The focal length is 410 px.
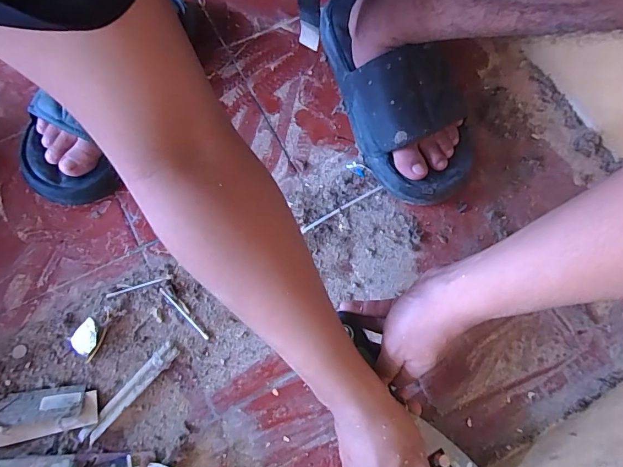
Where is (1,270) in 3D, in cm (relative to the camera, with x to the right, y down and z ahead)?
(-33.8, 4.1, 42.7)

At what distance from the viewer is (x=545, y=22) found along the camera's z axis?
0.274 meters

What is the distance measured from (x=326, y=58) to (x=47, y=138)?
0.346m

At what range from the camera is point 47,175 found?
43.3 centimetres

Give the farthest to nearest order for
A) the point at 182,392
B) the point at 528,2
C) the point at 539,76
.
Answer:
the point at 539,76 → the point at 182,392 → the point at 528,2

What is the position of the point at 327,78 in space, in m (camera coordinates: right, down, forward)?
(0.020, -0.200, 0.528)

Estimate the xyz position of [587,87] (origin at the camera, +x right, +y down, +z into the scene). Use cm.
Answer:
(33.1, -17.6, 50.8)

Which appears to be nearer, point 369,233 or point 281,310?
point 281,310

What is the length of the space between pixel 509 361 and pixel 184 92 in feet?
1.355

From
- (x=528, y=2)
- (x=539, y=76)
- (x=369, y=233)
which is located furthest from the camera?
(x=539, y=76)

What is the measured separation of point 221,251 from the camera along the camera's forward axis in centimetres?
26.4

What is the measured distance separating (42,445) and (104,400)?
0.068 metres

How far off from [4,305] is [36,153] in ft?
0.549

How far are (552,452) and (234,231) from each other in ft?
1.177

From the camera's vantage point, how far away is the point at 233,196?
268mm

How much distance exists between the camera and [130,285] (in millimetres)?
435

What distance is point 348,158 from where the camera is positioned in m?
0.501

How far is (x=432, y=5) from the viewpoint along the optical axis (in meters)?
0.350

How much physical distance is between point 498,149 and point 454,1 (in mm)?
247

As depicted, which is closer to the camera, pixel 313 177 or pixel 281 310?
pixel 281 310

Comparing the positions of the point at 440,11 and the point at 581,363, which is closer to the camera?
the point at 440,11

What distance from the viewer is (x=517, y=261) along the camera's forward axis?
26.1cm

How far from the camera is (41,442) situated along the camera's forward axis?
38.1cm
